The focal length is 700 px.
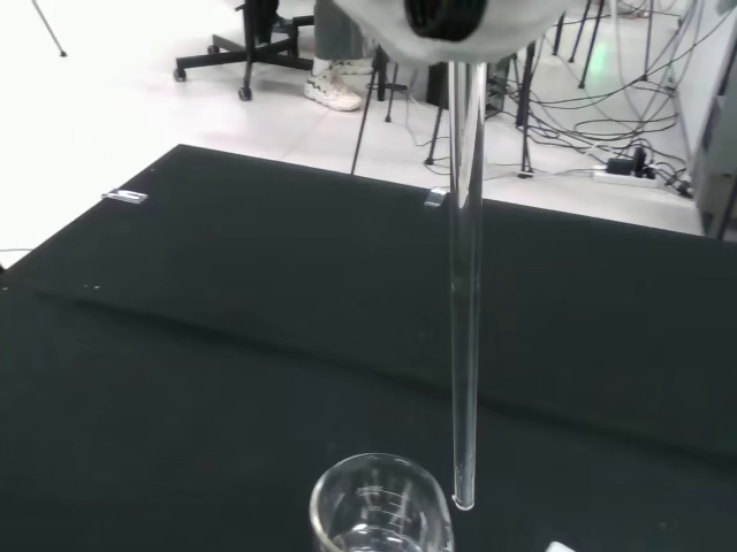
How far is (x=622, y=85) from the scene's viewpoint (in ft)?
10.873

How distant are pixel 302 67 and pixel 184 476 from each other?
3.013m

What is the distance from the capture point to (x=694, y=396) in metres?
0.560

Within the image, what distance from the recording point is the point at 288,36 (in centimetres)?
356.0

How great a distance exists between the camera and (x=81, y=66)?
317.5 cm

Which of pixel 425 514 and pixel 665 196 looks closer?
pixel 425 514

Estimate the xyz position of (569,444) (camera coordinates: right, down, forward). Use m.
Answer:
(0.143, 0.122, 0.513)

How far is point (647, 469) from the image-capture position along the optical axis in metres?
0.497

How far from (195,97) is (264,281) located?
2.479 metres

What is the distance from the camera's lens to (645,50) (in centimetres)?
360.8

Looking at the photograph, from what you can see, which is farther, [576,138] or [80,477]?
[576,138]

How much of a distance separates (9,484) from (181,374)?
0.459 ft

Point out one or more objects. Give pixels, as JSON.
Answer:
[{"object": "glass rod", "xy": [465, 311]}]

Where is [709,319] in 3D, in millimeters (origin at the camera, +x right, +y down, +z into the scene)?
(307, 38, 646)

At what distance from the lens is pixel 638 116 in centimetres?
302.1

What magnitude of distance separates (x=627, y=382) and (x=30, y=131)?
2569mm

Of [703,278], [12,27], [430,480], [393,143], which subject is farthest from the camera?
[12,27]

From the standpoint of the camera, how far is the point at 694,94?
9.009 ft
